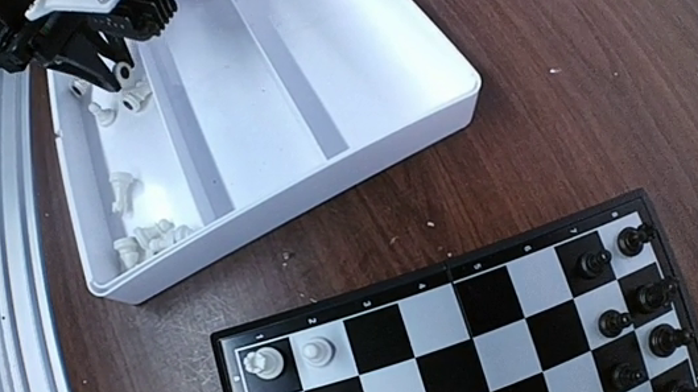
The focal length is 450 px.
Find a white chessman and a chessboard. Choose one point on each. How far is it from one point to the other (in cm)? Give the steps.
White chessman: pixel (265, 363), depth ≈ 23.8 cm
Chessboard: pixel (541, 355), depth ≈ 21.7 cm
Gap in the image plane ≈ 15.0 cm
Depth gap = 23.8 − 21.7 = 2.1 cm
Straight-line distance = √(gap in the image plane² + depth gap²) = √(15.0² + 2.1²) = 15.1 cm
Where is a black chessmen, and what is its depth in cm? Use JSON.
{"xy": [664, 339], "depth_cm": 19.6}
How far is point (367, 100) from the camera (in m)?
0.293
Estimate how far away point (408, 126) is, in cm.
24.2
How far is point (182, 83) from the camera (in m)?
0.325
